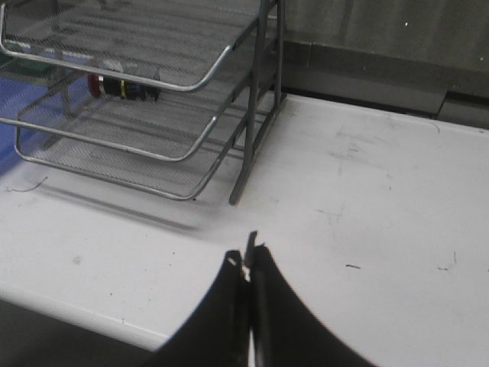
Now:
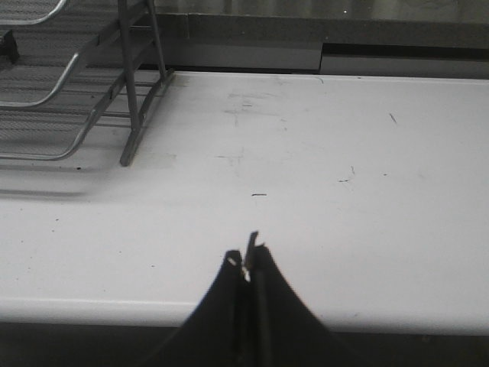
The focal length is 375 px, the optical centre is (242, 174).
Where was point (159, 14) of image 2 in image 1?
[285, 40]
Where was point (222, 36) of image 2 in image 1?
[342, 69]
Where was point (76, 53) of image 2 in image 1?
[214, 116]
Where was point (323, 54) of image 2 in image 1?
[446, 99]
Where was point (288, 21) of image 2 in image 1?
[415, 65]
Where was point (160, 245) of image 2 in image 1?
hidden
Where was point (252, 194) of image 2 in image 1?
[346, 264]
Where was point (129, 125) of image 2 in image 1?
[240, 159]
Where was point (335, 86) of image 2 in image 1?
[452, 139]
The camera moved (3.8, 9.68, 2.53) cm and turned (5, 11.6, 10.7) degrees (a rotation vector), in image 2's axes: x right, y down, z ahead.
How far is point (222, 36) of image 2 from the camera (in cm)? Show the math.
Match in image 1: (342, 69)
Lens distortion: small
With the camera's turn undone = (342, 69) rotated by (-5, -11.6, -10.7) degrees = (246, 97)
Parallax in y = 97 - 36 = 61 px
Pixels from centre = 97 - 174 = -77 px
Depth = (focal length · move down - pixels from centre · move ahead) / parallax = (375 · 9.68 - (-77) · 2.53) / 61 = (3630 - (-194.81)) / 61 = 3824.81 / 61 = 62.7 cm
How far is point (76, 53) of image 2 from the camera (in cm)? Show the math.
Match in image 1: (214, 116)
Lens distortion: small
With the camera's turn undone = (214, 116) rotated by (-5, -11.6, -10.7) degrees = (129, 161)
Parallax in y = 161 - 53 = 108 px
Pixels from centre = 161 - 174 = -13 px
Depth = (focal length · move down - pixels from centre · move ahead) / parallax = (375 · 9.68 - (-13) · 2.53) / 108 = (3630 - (-32.89)) / 108 = 3662.89 / 108 = 33.9 cm
